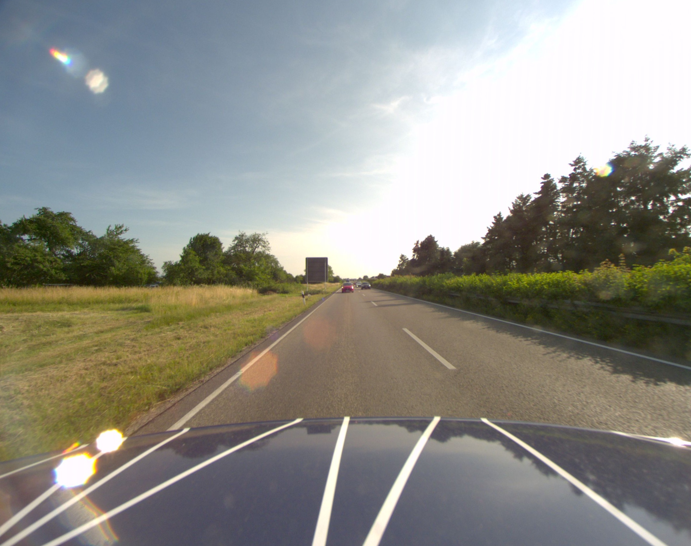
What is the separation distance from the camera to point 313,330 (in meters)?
9.27

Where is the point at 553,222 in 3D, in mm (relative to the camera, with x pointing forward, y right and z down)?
(35894, 27829, -6703)

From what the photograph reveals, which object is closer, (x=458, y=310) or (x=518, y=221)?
(x=458, y=310)

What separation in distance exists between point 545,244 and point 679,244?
492 inches

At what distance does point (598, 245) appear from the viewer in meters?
28.9

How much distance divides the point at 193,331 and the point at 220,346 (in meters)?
4.28

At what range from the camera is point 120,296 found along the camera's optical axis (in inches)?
779

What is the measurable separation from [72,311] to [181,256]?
65.9ft

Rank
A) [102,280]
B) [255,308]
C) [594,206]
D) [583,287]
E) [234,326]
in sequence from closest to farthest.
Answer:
[583,287], [234,326], [255,308], [594,206], [102,280]

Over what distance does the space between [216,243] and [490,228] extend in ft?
156

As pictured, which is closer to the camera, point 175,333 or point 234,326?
point 175,333

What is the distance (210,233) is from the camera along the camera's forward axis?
3891 cm

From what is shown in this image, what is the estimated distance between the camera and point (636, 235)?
81.5 feet

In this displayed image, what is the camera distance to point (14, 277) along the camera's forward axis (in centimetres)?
2989

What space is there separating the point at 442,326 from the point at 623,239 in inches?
1158

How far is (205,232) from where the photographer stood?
1491 inches

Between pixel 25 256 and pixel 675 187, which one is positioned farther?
pixel 25 256

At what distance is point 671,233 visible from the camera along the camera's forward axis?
25.9 m

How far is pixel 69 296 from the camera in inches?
776

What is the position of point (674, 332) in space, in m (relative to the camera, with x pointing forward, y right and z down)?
(5.39, 6.77, 1.23)

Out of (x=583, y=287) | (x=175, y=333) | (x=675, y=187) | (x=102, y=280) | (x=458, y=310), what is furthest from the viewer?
(x=102, y=280)

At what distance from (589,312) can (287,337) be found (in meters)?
8.48

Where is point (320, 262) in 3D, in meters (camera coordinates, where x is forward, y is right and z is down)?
(36.38, -3.37, -1.31)
